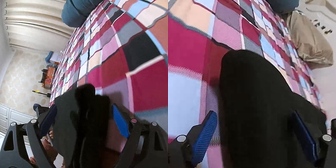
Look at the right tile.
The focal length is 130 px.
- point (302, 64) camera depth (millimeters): 653
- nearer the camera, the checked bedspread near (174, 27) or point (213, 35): checked bedspread near (174, 27)
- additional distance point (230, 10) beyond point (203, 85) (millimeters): 111
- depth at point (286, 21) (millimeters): 762
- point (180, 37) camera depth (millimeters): 114
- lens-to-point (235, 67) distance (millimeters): 130
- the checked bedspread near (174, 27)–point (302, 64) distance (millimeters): 650
